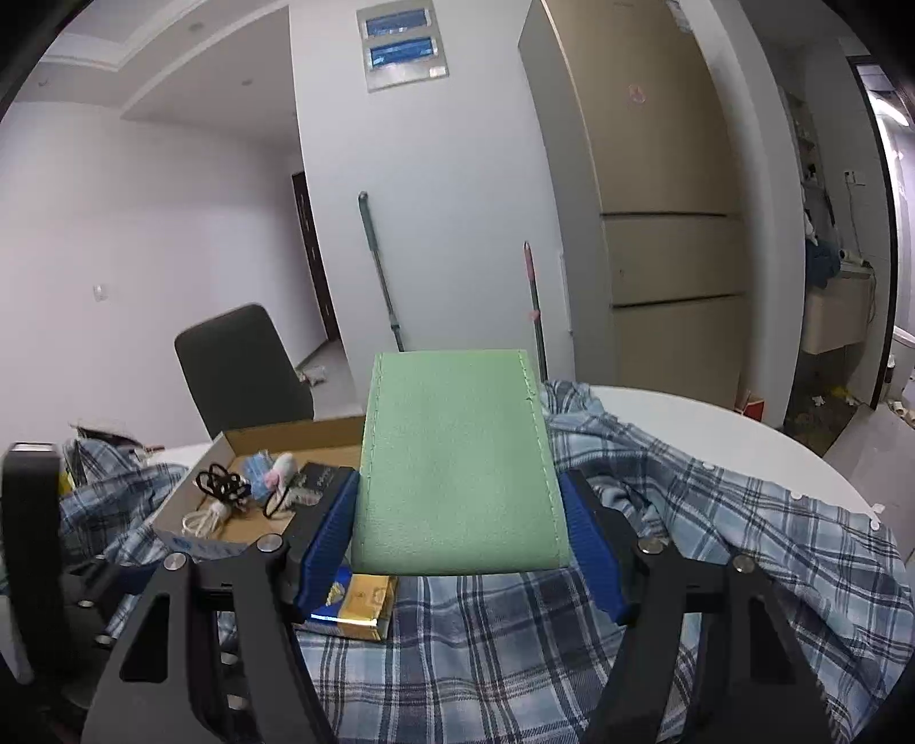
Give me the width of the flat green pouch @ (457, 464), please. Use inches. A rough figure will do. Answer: approximately 3 in
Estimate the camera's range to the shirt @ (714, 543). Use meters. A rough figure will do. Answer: approximately 0.16 m
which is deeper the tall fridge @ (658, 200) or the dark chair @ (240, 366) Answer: the dark chair
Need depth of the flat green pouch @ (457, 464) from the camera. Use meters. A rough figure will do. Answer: approximately 0.12 m
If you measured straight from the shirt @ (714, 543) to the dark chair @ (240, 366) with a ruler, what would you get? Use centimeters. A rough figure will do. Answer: approximately 121 cm
